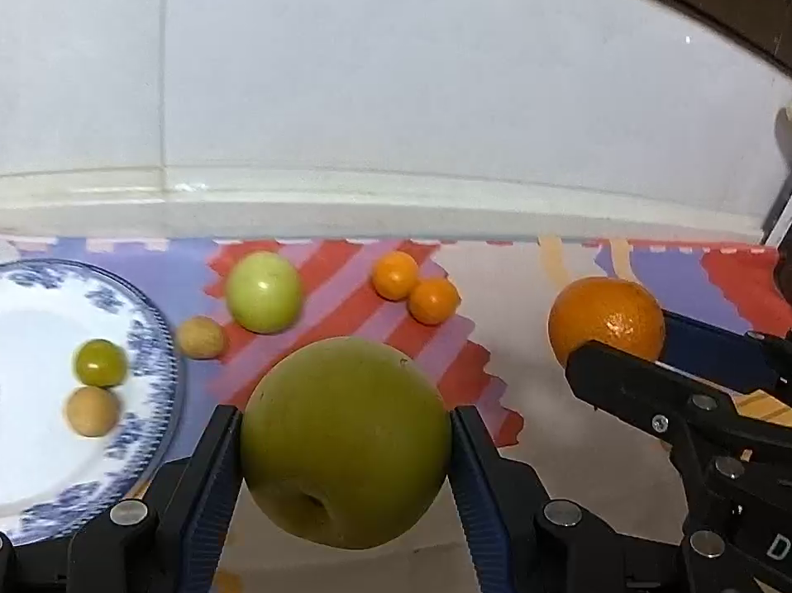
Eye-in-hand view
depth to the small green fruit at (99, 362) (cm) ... 25
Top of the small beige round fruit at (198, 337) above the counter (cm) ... 2
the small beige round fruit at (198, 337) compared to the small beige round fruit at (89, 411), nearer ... small beige round fruit at (89, 411)
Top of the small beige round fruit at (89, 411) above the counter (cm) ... 2
